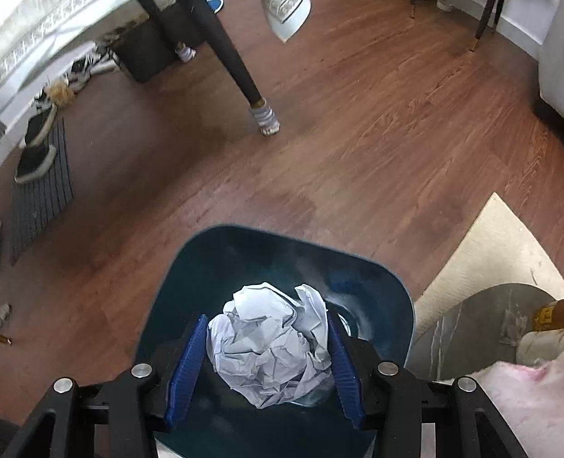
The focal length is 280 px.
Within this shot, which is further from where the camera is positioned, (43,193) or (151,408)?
(43,193)

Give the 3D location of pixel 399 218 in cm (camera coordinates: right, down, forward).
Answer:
(23.9, -2.3, 53.1)

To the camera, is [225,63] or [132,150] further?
[132,150]

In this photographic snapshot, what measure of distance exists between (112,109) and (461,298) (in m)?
1.180

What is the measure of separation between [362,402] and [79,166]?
3.273 feet

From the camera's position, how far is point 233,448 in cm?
22.3

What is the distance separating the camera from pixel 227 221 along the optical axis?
57.6cm

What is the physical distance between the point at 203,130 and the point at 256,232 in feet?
1.783

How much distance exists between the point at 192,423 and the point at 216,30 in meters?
0.583

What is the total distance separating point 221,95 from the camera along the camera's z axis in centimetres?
73.2

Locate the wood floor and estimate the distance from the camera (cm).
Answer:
(356, 141), 61.2 cm

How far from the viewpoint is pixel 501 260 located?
0.462m

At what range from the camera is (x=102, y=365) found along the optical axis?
0.490 metres

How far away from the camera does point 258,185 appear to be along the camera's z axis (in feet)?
1.969

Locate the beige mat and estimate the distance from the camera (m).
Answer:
(492,255), 0.470 m

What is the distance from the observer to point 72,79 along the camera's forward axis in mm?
897

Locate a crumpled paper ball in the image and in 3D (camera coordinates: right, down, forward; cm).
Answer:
(272, 345), at (-0.4, 4.5, 10.2)

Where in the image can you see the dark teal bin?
(265, 448)

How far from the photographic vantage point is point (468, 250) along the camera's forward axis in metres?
0.483

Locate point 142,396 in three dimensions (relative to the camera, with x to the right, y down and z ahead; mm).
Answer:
(-38, 46, 60)
